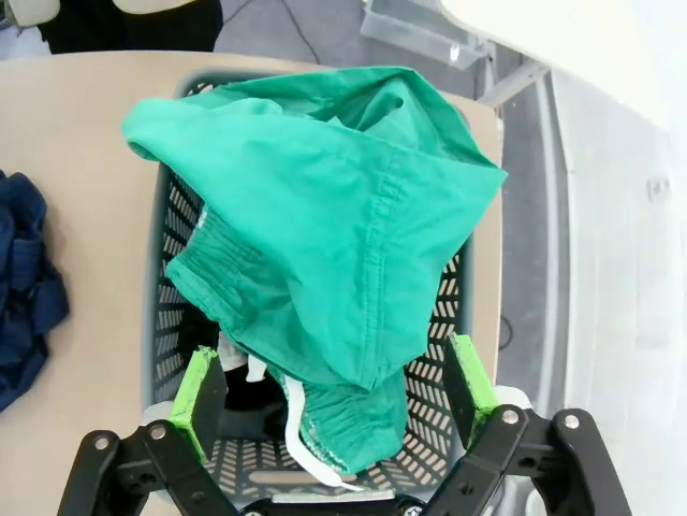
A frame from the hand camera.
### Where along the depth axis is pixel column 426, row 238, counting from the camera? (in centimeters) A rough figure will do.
Approx. 23 cm

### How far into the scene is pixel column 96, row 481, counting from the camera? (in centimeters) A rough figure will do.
Approx. 7 cm

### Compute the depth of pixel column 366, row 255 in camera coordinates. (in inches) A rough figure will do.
Approx. 9 in

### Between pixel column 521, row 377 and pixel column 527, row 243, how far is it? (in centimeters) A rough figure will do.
Approx. 55 cm

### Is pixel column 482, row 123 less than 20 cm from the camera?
Nope

